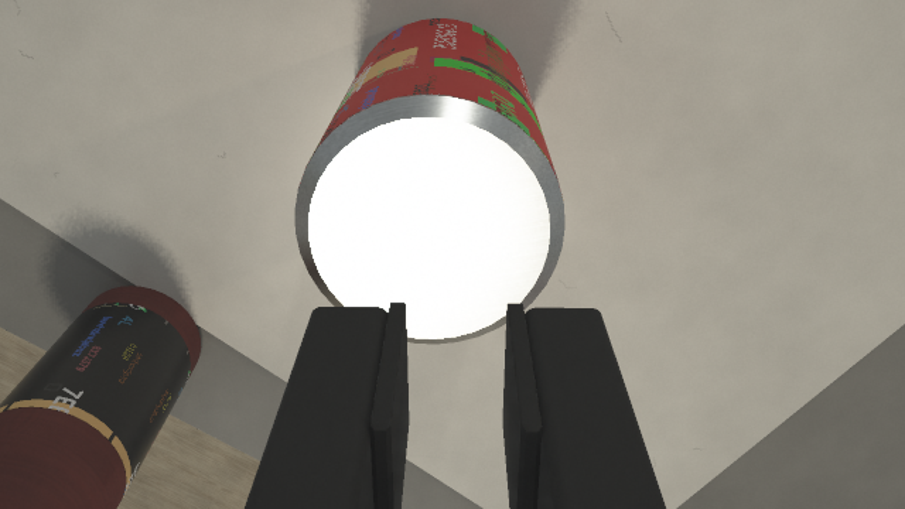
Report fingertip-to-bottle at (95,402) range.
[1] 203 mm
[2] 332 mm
1
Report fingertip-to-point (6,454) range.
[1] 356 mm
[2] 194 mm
2
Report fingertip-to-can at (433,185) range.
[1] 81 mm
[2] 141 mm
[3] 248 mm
1
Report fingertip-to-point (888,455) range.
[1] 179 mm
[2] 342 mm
2
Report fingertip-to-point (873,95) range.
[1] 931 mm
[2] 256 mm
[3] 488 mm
2
